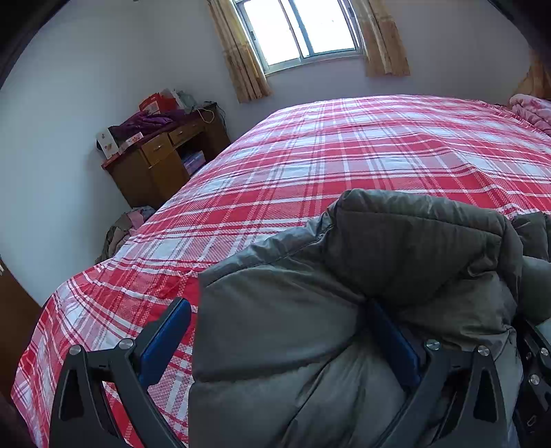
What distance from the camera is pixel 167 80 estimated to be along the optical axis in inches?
66.12

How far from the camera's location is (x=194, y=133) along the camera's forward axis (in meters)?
1.608

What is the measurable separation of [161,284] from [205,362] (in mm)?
181

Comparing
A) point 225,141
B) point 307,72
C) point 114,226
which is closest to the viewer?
point 114,226

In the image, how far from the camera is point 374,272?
86 millimetres

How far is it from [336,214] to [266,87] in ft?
6.624

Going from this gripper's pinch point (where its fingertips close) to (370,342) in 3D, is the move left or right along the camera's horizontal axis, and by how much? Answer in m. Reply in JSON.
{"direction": "right", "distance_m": 0.044}

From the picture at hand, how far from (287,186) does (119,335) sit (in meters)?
0.298

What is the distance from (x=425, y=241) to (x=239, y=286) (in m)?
0.082

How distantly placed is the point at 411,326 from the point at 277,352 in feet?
0.199

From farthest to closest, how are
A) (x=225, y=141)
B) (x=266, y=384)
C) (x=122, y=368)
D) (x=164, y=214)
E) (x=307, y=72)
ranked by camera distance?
(x=225, y=141), (x=307, y=72), (x=164, y=214), (x=266, y=384), (x=122, y=368)

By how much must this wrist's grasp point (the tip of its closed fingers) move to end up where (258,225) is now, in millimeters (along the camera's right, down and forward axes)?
(-23, -49, 118)

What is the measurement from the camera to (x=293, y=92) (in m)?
1.630

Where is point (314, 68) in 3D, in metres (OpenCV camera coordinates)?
(0.326, -1.496, 1.423)

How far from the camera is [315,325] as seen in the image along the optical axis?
85 millimetres

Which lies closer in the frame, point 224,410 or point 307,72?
point 224,410

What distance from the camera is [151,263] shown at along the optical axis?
26.1 cm

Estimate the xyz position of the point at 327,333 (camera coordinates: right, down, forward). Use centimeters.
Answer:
(2.1, 4.2, 8.4)

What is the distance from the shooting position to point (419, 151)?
0.280 metres

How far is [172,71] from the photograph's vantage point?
159.4 centimetres

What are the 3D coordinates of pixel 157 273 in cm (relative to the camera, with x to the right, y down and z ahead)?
(-15.6, 4.6, 24.0)

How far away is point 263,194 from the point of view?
299 mm

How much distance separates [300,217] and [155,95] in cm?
213.2

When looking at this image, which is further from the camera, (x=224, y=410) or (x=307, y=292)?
(x=307, y=292)

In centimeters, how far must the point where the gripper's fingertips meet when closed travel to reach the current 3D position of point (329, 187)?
18.0

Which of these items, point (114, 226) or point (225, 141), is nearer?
point (114, 226)

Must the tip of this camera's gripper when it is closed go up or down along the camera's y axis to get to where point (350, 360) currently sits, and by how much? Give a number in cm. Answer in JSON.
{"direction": "down", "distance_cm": 1.9}
